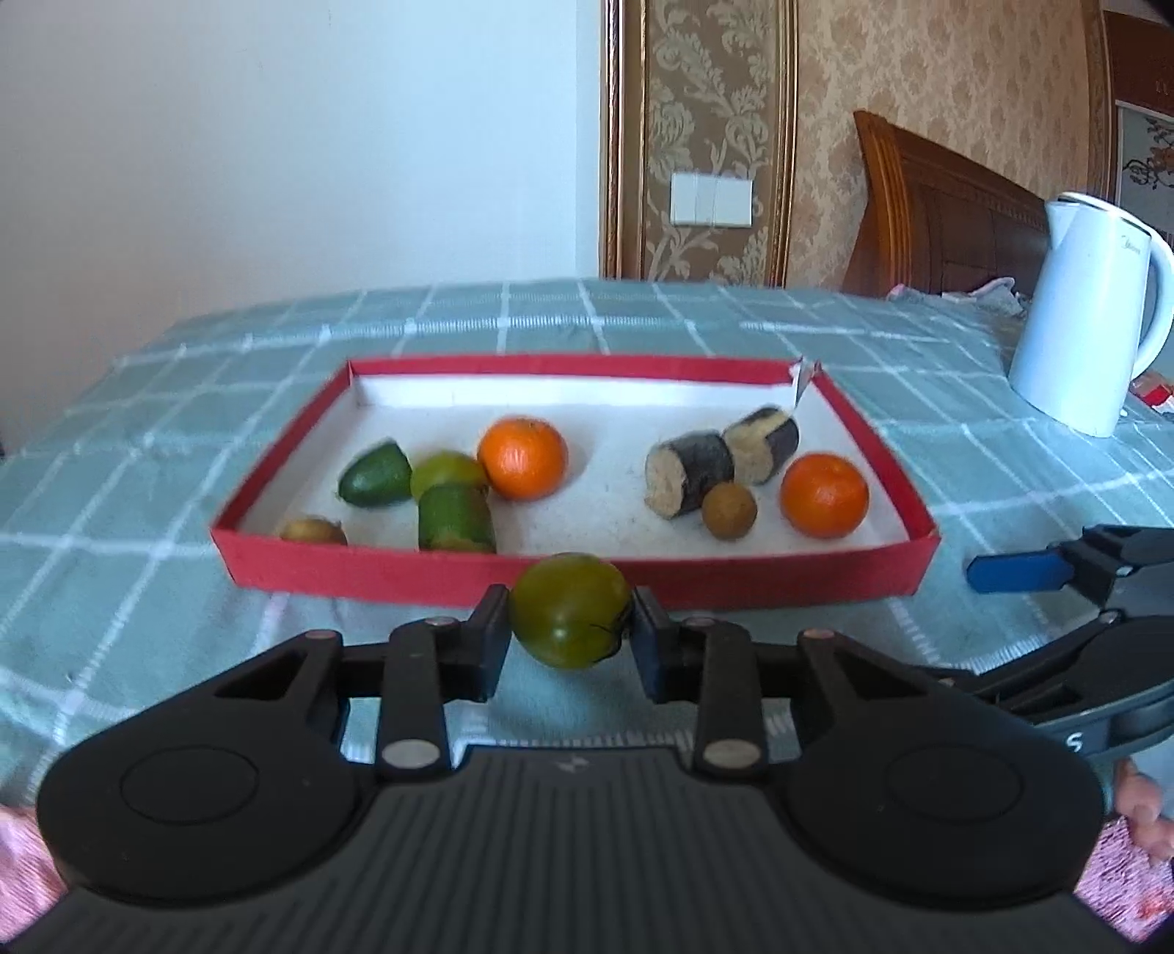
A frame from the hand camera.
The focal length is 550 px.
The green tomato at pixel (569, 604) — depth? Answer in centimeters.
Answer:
It's 13.3 centimeters away.
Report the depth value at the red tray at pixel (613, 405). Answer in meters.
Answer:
About 0.358 meters from the camera.
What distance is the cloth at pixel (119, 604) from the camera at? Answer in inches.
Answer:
That's 7.6 inches.
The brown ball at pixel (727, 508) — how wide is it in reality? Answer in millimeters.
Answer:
It's about 26 millimeters across.
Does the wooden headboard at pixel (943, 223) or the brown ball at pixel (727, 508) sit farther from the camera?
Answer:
The wooden headboard is the farther one.
